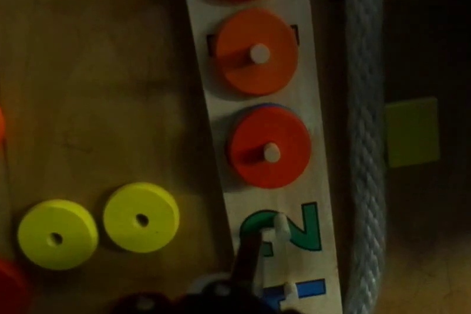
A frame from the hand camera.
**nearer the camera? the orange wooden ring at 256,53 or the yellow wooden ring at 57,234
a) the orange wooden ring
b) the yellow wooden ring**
a) the orange wooden ring

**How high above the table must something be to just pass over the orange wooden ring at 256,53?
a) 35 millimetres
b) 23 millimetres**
b) 23 millimetres

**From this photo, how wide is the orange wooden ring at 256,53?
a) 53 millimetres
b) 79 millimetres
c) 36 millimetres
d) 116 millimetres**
c) 36 millimetres

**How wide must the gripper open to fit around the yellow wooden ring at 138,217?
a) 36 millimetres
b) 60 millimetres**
a) 36 millimetres

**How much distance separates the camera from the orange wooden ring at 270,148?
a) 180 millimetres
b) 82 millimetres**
a) 180 millimetres

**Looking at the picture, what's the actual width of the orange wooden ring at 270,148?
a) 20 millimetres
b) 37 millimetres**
b) 37 millimetres

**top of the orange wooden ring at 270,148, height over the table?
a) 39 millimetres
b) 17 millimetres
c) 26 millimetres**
a) 39 millimetres

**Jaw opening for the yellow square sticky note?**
27 millimetres

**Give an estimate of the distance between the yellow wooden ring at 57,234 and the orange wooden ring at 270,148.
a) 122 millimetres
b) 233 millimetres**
a) 122 millimetres

